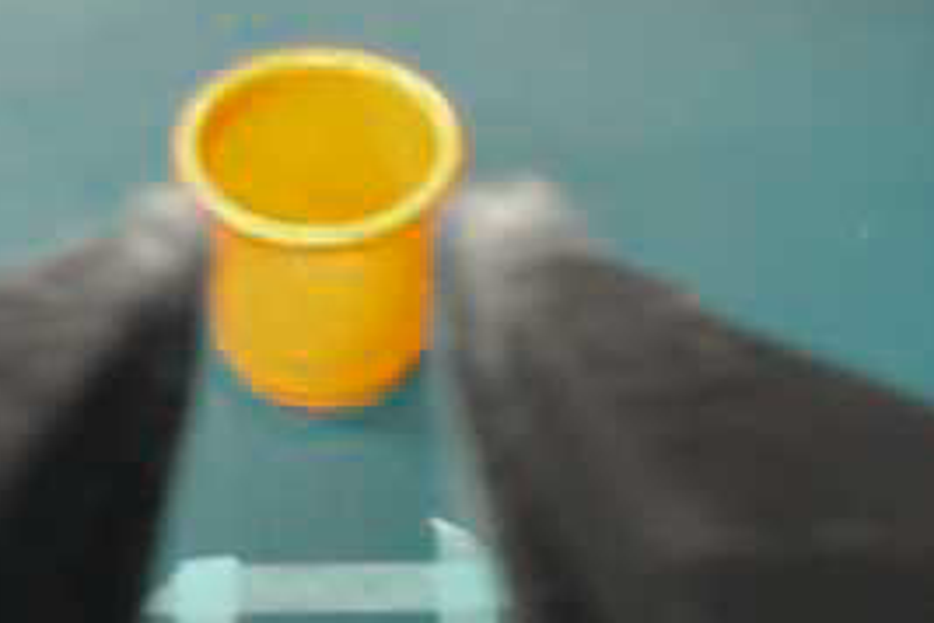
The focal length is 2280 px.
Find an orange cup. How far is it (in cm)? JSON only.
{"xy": [320, 159], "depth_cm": 49.7}
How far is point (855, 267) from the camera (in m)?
0.527
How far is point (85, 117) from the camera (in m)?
0.566
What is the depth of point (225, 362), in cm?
50.3
